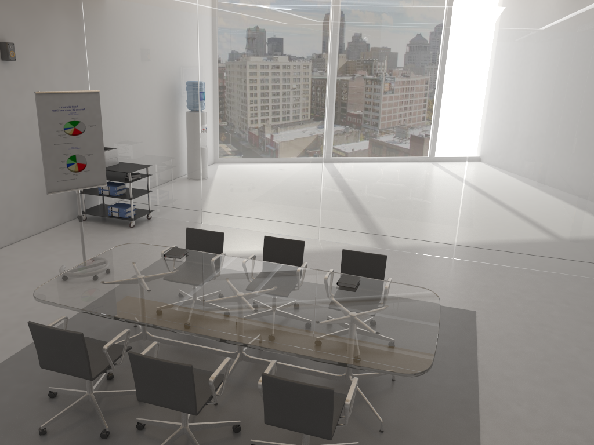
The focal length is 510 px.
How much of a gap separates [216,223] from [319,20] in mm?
3287

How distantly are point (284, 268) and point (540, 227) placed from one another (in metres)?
3.72

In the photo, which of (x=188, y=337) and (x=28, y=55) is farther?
(x=28, y=55)

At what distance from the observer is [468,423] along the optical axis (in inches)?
148

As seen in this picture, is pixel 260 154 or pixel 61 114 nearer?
pixel 61 114

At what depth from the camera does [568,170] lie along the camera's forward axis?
6.20 m

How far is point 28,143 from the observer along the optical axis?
22.7 ft

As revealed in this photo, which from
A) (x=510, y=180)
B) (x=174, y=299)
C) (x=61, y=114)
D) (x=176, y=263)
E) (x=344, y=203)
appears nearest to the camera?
(x=174, y=299)

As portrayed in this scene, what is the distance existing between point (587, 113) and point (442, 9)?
6.83 ft

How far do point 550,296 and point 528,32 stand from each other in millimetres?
3048

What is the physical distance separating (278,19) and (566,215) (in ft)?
14.5

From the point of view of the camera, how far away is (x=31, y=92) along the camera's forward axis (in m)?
6.85

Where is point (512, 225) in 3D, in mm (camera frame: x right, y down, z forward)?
(2753, 33, 6572)

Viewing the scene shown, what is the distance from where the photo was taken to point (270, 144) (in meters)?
7.25

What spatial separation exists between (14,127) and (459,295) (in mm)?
5936

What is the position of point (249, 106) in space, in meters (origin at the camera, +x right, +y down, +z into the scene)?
(-0.66, -1.62, 7.18)

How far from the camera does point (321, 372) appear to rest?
4.04 meters

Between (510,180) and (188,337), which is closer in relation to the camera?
(188,337)

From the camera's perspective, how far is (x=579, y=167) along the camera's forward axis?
6149mm

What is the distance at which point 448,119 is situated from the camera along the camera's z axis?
21.1 ft

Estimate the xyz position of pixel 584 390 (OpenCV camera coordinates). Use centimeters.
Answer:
(235, 138, 421)

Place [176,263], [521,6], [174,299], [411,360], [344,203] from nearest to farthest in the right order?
[411,360]
[174,299]
[176,263]
[521,6]
[344,203]

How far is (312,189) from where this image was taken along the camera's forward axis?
23.8 ft
